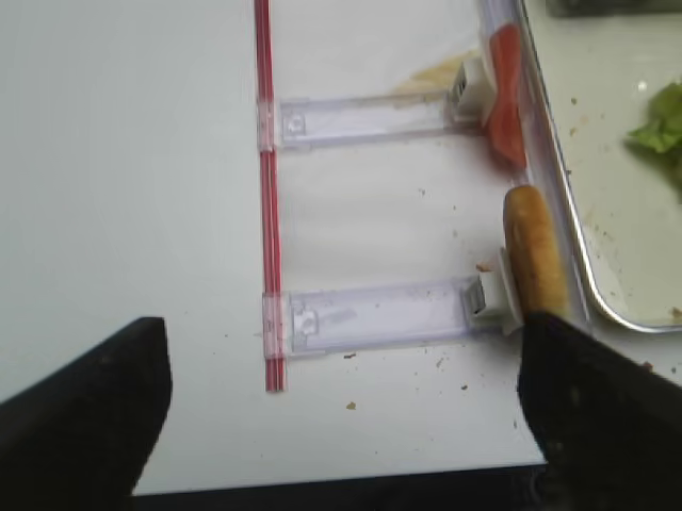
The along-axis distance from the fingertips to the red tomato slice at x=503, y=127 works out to 22.0 cm.
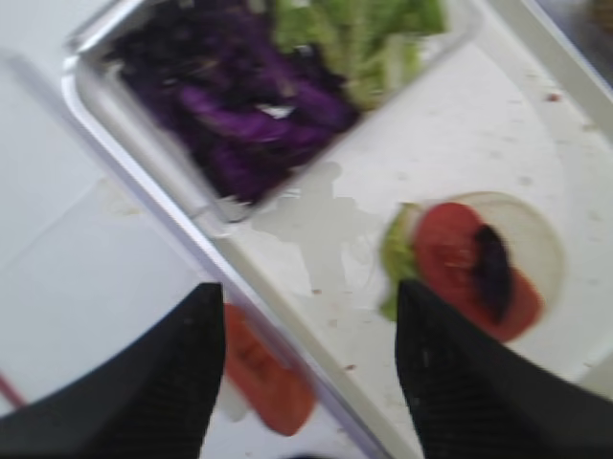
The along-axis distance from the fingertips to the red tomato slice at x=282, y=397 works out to 12.2 cm.
